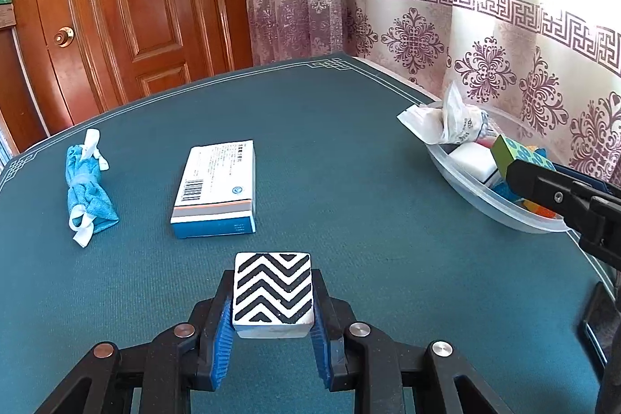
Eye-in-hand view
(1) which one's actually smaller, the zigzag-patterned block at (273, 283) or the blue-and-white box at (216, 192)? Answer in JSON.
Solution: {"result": "zigzag-patterned block"}
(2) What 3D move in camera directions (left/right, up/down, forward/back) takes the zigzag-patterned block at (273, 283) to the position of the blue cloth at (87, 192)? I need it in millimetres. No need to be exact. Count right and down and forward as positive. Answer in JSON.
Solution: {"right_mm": -171, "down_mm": -41, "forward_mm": 109}
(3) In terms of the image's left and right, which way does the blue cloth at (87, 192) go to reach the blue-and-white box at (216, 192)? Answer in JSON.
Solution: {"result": "right"}
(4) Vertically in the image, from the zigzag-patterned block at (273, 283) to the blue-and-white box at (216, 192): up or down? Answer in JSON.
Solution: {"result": "up"}
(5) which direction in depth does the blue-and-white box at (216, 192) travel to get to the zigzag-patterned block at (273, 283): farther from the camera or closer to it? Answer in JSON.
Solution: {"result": "closer"}
